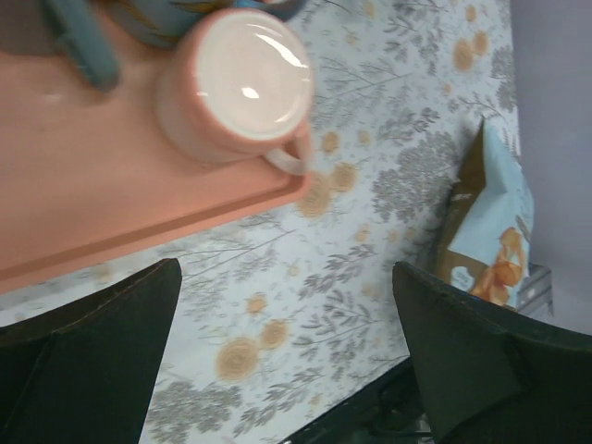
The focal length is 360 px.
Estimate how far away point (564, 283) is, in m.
0.59
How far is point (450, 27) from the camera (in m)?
0.43
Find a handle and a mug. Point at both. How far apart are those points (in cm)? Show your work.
Handle: pixel (294, 166), depth ≈ 29.9 cm
Mug: pixel (235, 90), depth ≈ 20.2 cm
Difference across the image ≈ 4.4 cm
Depth difference = 29.9 - 20.2 = 9.7 cm
Straight-line distance = √(difference across the image² + depth difference²) = √(4.4² + 9.7²) = 10.7 cm
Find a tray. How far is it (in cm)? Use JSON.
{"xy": [97, 189], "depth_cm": 25.2}
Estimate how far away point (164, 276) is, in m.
0.13
